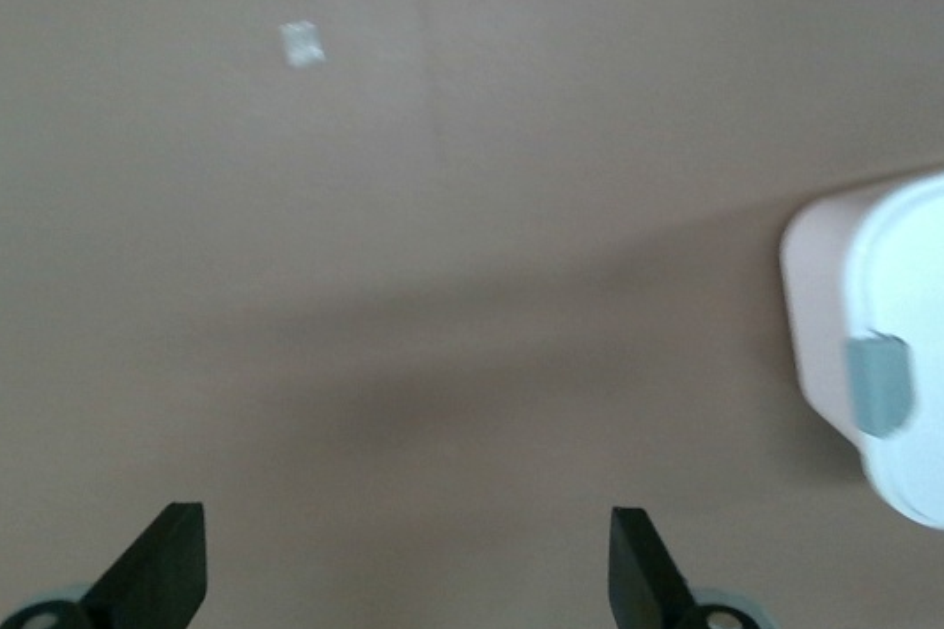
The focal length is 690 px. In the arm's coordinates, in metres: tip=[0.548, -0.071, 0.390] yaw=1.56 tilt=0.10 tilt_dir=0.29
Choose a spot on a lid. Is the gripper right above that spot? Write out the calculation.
Lid: pixel (930, 263)
Spot straight below the gripper: (425, 250)
Error right in the image ≈ 0.310 m
Error up in the image ≈ 0.007 m
Image right, in the arm's axes = (cos(yaw), sin(yaw)) = (cos(1.56), sin(1.56)) = (0.011, 1.000)
Image up, in the arm's axes = (-sin(yaw), cos(yaw)) = (-1.000, 0.011)
Move = error right · image right + error up · image up = 0.310 · (0.011, 1.000) + 0.007 · (-1.000, 0.011) = (-0.004, 0.310) m
Target = tip + move = (0.548, -0.071) + (-0.004, 0.310) = (0.544, 0.239) m
Distance to move = √((-0.004)² + 0.310²) = 0.310 m
Lined up (within 0.02 m)? 0.310 ≥ 0.02, so no
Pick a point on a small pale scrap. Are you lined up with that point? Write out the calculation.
Small pale scrap: pixel (300, 34)
Spot straight below the gripper: (425, 250)
Error right in the image ≈ -0.089 m
Error up in the image ≈ 0.167 m
Image right, in the arm's axes = (cos(yaw), sin(yaw)) = (cos(1.56), sin(1.56)) = (0.011, 1.000)
Image up, in the arm's axes = (-sin(yaw), cos(yaw)) = (-1.000, 0.011)
Move = error right · image right + error up · image up = -0.089 · (0.011, 1.000) + 0.167 · (-1.000, 0.011) = (-0.168, -0.087) m
Target = tip + move = (0.548, -0.071) + (-0.168, -0.087) = (0.380, -0.158) m
Distance to move = √((-0.168)² + (-0.087)²) = 0.189 m
Lined up (within 0.02 m)? 0.189 ≥ 0.02, so no
